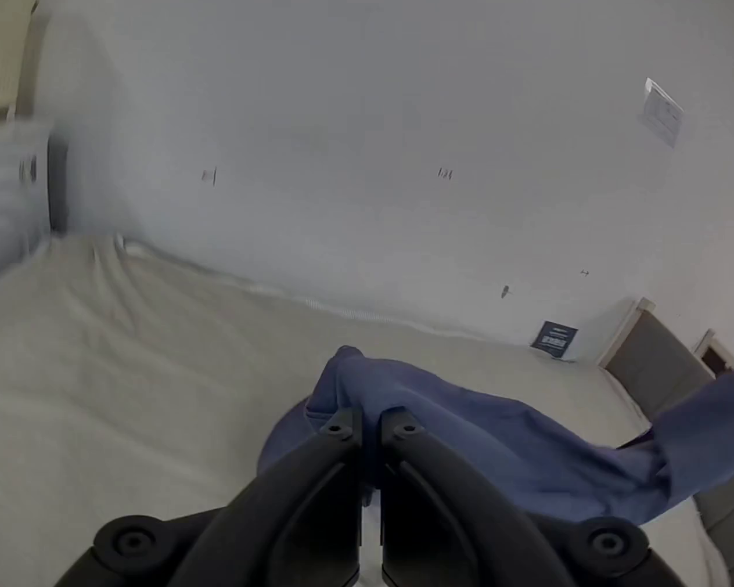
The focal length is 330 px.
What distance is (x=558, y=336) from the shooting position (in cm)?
111.9

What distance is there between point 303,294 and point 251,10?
0.839m

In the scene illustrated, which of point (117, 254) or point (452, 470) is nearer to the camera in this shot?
point (452, 470)

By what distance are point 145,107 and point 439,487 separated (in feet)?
3.689

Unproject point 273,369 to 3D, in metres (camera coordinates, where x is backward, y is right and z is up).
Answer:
(-0.665, -0.195, -0.161)

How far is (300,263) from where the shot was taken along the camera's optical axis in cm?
98.0

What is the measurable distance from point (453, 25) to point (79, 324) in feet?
3.739

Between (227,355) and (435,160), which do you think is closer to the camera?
(227,355)

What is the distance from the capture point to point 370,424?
106mm

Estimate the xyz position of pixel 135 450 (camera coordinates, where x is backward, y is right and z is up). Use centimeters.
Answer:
(-40.0, -35.9, -25.4)

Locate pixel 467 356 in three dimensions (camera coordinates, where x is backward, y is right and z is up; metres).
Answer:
(-0.943, 0.295, -0.191)

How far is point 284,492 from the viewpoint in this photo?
0.065m

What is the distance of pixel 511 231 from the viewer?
0.927 m

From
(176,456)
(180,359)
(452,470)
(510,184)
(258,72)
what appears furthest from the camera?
(510,184)

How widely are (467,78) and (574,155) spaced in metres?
0.400

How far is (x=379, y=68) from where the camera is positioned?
712mm

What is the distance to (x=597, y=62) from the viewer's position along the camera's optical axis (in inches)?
25.77

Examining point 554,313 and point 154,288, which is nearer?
point 154,288

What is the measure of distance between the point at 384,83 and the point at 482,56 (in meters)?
0.279

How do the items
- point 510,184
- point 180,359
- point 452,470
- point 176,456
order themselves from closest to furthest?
point 452,470
point 176,456
point 180,359
point 510,184

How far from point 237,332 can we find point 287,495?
707mm

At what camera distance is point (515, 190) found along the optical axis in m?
0.865

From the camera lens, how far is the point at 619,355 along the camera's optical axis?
1029 mm
